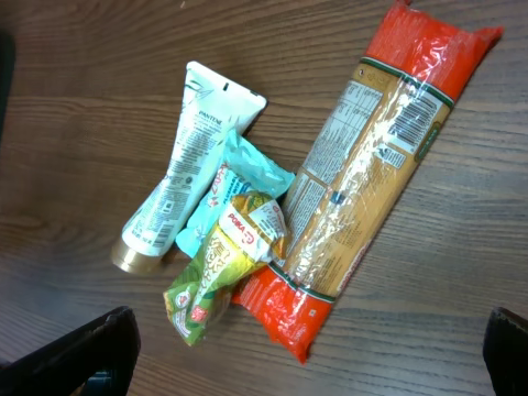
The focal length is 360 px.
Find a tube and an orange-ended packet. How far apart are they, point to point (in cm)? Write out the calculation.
Tube: at (221, 106), depth ≈ 32.5 cm
Orange-ended packet: at (425, 55), depth ≈ 25.7 cm
Gap across the image ≈ 16.5 cm
Depth gap = 32.5 − 25.7 = 6.8 cm
Straight-line distance = √(gap across the image² + depth gap²) = √(16.5² + 6.8²) = 17.8 cm
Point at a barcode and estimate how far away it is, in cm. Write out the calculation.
Location: (413, 124)
Opposite edges: (399, 145), (429, 96)
Apparent size = √((429 − 399)² + (145 − 96)²) = 57 px
Real size ≈ 4.1 cm
Depth = focal length × real size ÷ apparent size = 360 × 4.1 ÷ 57 = 25.9 cm
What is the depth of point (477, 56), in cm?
26.0
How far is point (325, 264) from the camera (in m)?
0.282
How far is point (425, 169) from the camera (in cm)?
28.9
